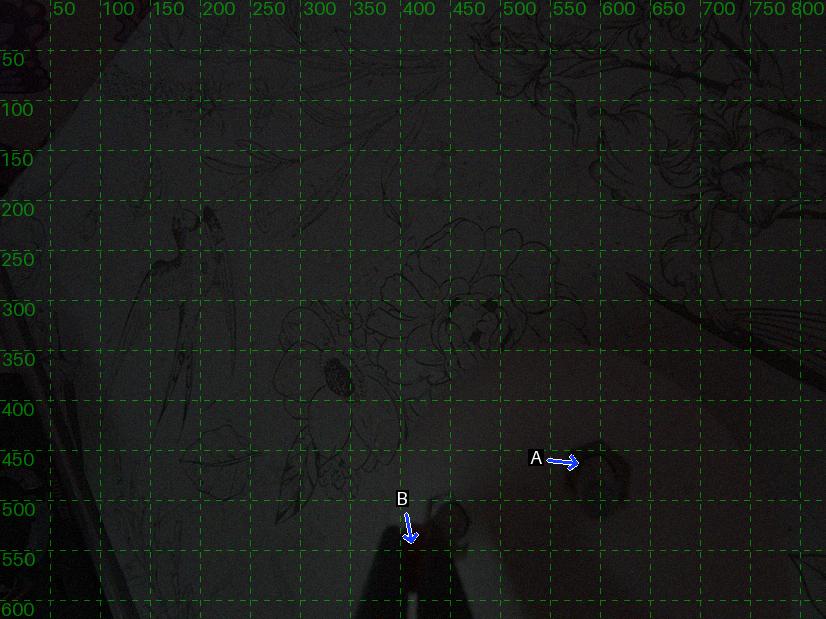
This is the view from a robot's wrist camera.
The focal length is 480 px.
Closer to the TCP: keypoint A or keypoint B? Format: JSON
{"estimate": "keypoint B"}
